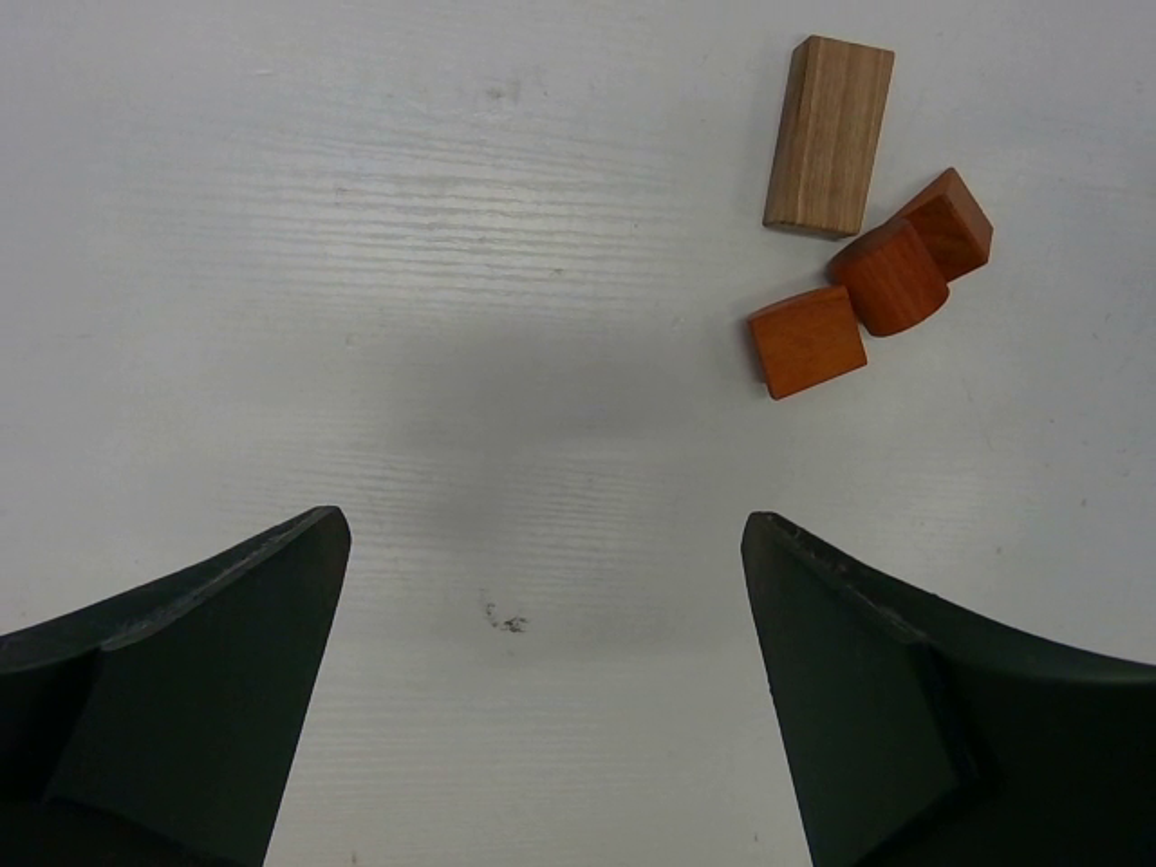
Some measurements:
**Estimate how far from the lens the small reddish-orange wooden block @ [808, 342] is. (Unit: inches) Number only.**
9.4

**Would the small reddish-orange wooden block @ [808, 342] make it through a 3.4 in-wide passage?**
Yep.

